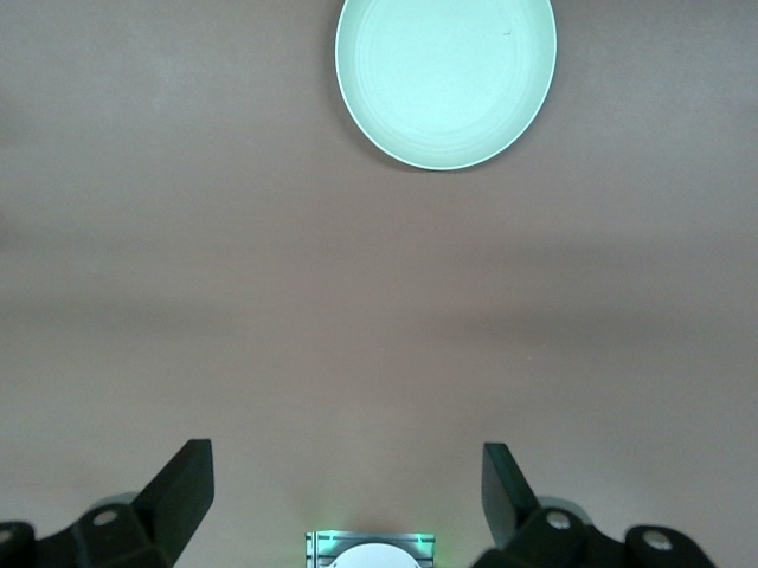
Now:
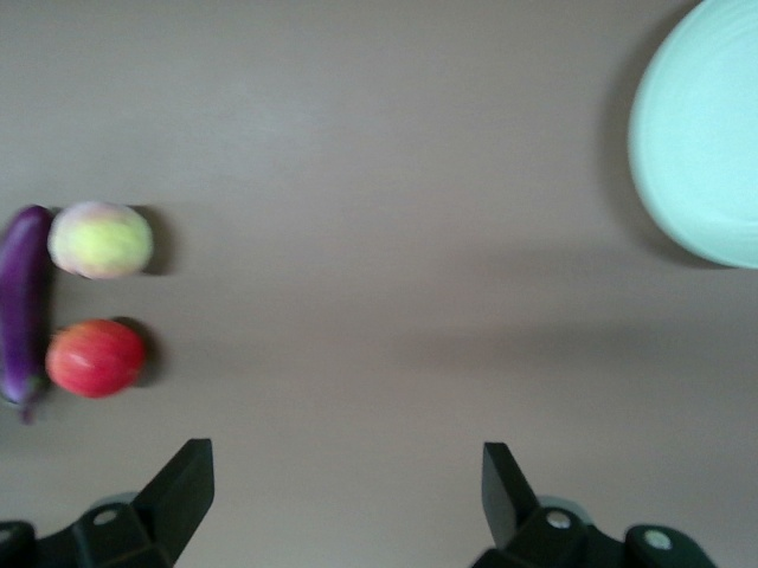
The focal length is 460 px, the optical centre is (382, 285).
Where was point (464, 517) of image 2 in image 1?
[229, 371]
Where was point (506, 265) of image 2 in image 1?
[250, 159]
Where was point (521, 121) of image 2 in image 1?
[257, 38]
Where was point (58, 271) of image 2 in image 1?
out of view
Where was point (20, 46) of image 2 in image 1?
out of view
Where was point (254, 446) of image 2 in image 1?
[46, 309]
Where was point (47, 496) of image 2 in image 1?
out of view
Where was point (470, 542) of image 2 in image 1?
[235, 392]
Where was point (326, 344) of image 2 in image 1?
[105, 220]
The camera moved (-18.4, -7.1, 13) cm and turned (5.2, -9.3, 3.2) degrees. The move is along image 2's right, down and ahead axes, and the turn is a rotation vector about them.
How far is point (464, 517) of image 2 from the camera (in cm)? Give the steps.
Same point in image 1: (229, 371)
Lens distortion: small
Corrected for the turn = (229, 371) rotated by (-5.2, 9.3, -3.2) degrees = (312, 417)
Parallax in x = 312 - 464 = -152 px
Pixels from centre = 312 - 382 = -70 px
Depth = (focal length * move right - pixels from centre * move ahead) / parallax = (460 * (-18.4) - (-70) * 13) / (-152) = (-8464 - (-910)) / (-152) = -7554 / (-152) = 49.7 cm
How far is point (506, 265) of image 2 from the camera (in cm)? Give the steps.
Same point in image 1: (250, 159)
Lens distortion: small
Corrected for the turn = (250, 159) rotated by (-5.2, 9.3, -3.2) degrees = (324, 211)
Parallax in x = 324 - 506 = -182 px
Pixels from centre = 324 - 382 = -58 px
Depth = (focal length * move right - pixels from centre * move ahead) / parallax = (460 * (-18.4) - (-58) * 13) / (-182) = (-8464 - (-754)) / (-182) = -7710 / (-182) = 42.4 cm
